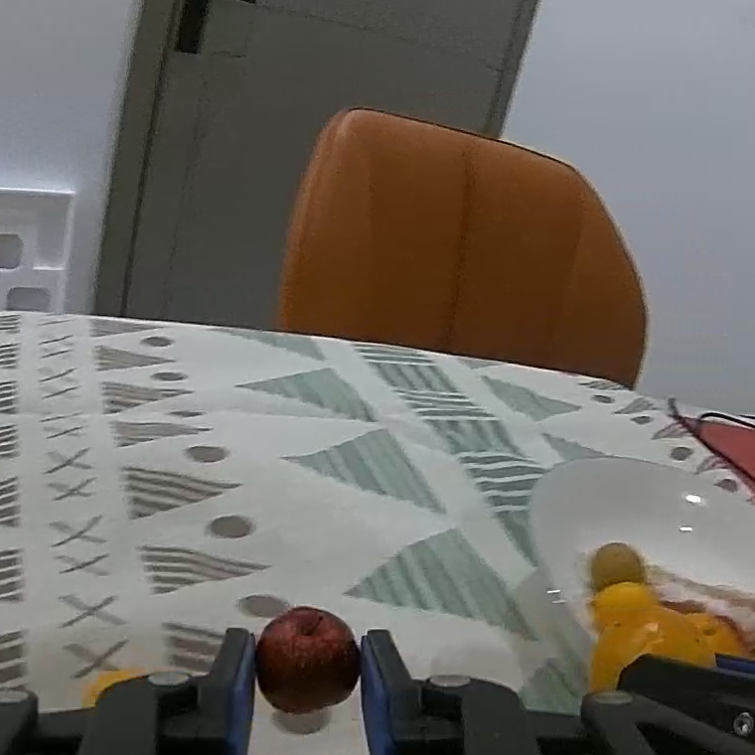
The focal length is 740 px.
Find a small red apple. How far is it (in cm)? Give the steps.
Location: (308, 660)
Edges: (307, 606), (307, 714)
Size in pixels = 714 − 606 = 108 px
Real size ≈ 2.1 cm
Depth = focal length × real size / size in pixels = 740 × 2.1 / 108 = 14.4 cm
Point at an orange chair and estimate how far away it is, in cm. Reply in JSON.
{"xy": [465, 247], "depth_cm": 79.0}
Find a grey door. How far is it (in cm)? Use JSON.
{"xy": [351, 9], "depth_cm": 139.6}
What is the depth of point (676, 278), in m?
1.136
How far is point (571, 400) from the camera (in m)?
0.520
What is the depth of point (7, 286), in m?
1.513
